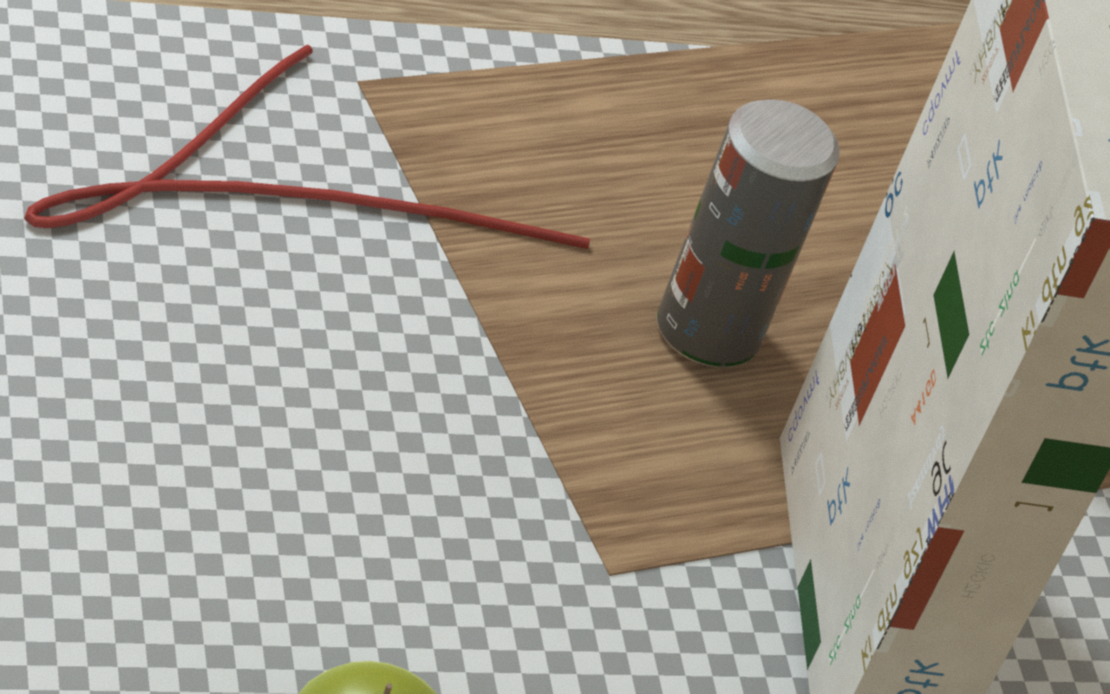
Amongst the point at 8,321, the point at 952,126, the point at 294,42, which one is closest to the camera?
the point at 952,126

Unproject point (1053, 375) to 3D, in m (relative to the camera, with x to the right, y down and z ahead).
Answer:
(0.189, 0.011, 1.198)

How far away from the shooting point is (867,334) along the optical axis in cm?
138.8

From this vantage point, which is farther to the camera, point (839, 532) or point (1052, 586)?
point (1052, 586)

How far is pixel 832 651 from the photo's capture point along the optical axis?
1.372 meters

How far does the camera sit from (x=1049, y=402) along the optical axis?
1.209 m

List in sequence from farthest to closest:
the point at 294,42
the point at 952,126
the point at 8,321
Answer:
the point at 294,42 > the point at 8,321 > the point at 952,126

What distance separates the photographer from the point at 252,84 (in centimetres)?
157.9

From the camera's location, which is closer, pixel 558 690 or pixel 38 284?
pixel 558 690

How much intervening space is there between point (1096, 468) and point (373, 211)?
445mm

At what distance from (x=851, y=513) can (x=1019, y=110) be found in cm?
22.3

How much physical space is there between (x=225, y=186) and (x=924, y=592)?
16.81 inches

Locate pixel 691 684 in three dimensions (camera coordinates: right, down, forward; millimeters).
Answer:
(60, 148, 1386)

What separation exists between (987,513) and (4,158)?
52.7 centimetres

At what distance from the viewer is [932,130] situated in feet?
4.389

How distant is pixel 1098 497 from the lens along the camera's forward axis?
5.020 ft

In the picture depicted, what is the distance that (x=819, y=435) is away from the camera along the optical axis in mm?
1437

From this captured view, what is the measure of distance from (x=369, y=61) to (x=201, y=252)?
0.177 meters

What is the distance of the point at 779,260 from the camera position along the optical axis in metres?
1.473

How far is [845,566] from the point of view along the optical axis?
4.497 ft

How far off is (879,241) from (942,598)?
179 mm

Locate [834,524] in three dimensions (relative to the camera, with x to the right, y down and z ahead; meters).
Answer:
(0.123, 0.078, 1.396)
